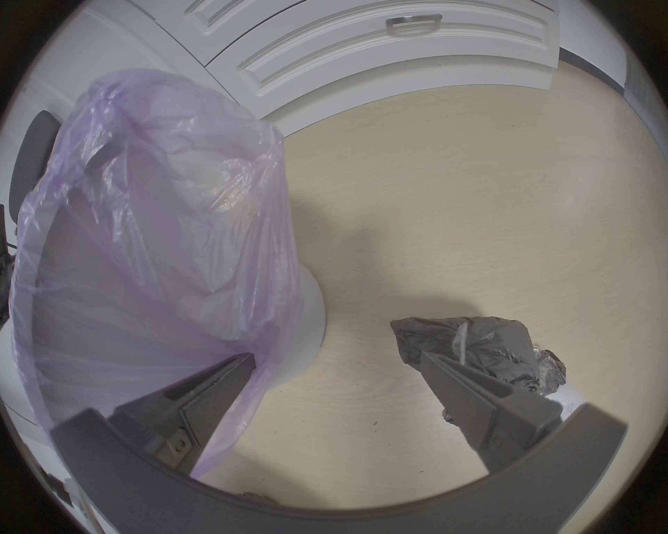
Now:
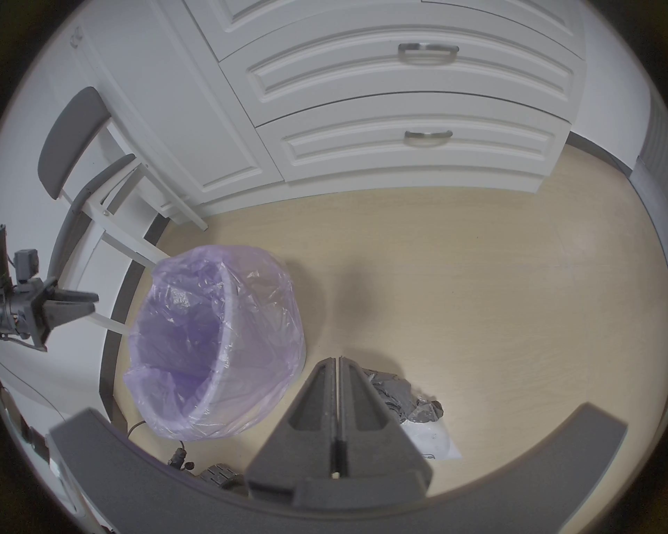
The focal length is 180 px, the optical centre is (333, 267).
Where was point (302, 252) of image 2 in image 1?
[291, 190]
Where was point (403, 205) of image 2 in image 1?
[409, 107]
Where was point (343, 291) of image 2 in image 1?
[359, 216]
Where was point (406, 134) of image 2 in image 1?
[388, 22]
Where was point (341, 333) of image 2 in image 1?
[372, 277]
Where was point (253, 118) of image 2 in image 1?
[200, 56]
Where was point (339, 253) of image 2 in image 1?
[341, 174]
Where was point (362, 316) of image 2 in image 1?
[398, 244]
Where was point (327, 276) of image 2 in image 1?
[331, 206]
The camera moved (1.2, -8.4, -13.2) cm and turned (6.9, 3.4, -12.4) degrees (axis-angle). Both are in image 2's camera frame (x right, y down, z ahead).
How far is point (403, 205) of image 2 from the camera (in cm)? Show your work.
Same point in image 1: (409, 107)
Lens distortion: too large to triangulate
Depth ~ 45.4 cm
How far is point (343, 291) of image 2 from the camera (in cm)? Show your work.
Same point in image 1: (359, 216)
Lens distortion: small
Corrected for the turn = (359, 216) rotated by (-6.9, -3.4, 12.4) degrees = (355, 244)
Disparity in y = 244 - 291 = -47 px
Pixels from centre = 244 - 267 = -23 px
Depth = (focal length * move down - pixels from centre * move ahead) / disparity = (180 * (-8.4) - (-23) * (-13.2)) / (-47) = (-1512 - 303.6) / (-47) = -1815.6 / (-47) = 38.6 cm
